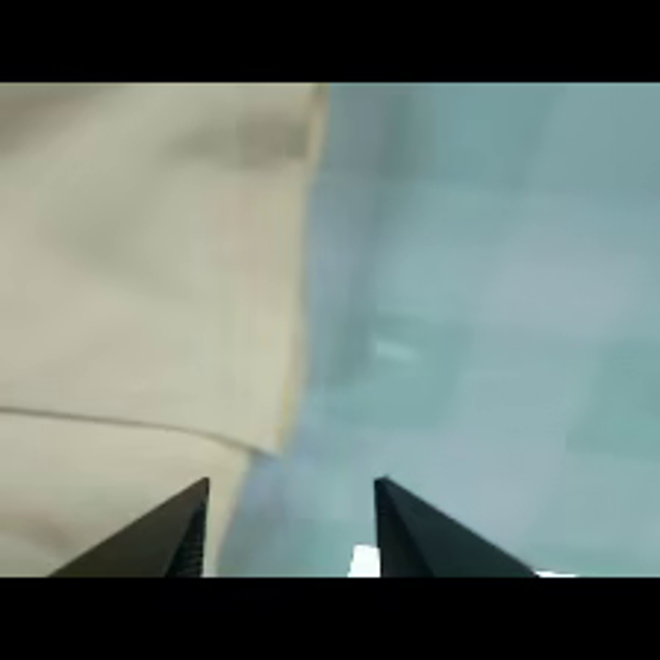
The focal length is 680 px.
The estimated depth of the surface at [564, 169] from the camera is 19 cm.
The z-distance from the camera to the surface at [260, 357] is 22 cm.
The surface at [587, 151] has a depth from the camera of 19 cm.
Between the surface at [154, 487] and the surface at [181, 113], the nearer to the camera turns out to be the surface at [181, 113].
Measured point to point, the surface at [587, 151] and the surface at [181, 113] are 11 cm apart.
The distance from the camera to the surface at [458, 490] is 25 cm.
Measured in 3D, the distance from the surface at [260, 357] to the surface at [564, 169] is 11 cm.
